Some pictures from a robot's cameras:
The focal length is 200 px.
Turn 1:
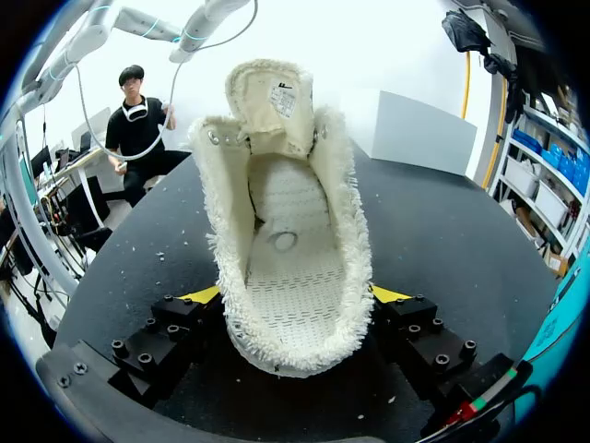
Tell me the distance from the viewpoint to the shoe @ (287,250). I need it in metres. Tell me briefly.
Depth: 0.135m.
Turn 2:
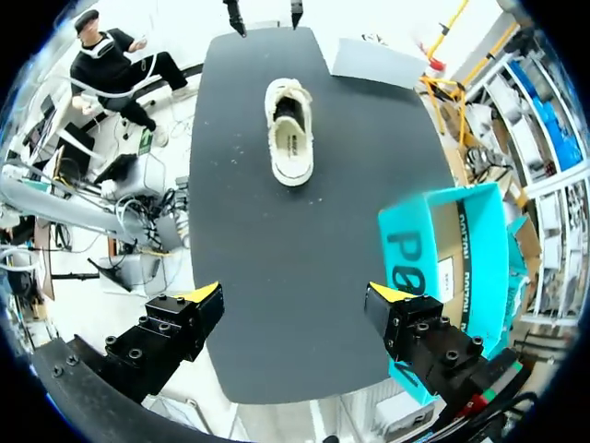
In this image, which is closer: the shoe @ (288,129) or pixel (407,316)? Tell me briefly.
It looks like pixel (407,316) is nearer.
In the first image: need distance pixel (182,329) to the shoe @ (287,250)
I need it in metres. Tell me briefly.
Just about 0.088m.
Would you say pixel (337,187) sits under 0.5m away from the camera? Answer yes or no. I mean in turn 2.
Yes
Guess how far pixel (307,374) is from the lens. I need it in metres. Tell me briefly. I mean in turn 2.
Depth: 0.318m.
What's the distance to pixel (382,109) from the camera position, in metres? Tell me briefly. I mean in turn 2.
Approximately 0.433m.
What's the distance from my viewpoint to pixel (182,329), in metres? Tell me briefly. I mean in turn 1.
That's 0.060m.
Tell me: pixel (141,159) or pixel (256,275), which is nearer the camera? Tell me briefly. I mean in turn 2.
The closer one is pixel (256,275).
